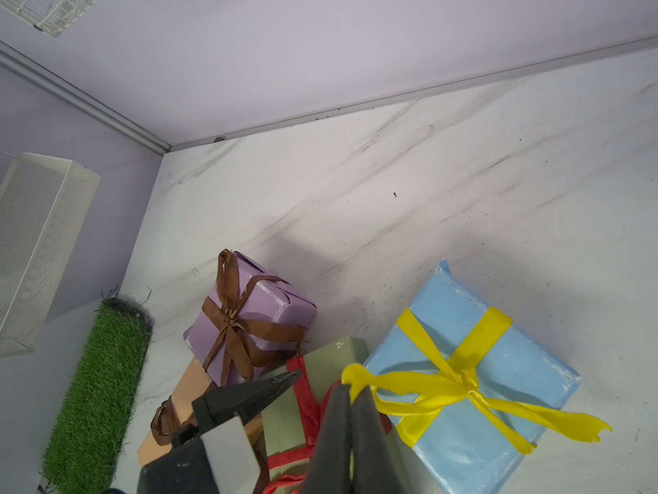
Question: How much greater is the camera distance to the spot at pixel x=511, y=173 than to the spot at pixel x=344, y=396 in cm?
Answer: 23.2 centimeters

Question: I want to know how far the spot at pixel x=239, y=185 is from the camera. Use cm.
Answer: 57.6 centimeters

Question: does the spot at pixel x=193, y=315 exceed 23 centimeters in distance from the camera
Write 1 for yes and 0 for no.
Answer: 1

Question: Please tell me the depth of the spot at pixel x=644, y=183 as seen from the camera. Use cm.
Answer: 25.2 centimeters

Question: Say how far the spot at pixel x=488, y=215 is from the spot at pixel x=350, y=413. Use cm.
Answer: 31.2 centimeters

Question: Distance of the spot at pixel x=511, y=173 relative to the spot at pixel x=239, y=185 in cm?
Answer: 47.7 centimeters

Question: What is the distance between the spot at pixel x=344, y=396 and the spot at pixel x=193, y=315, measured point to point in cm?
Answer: 52.8 centimeters

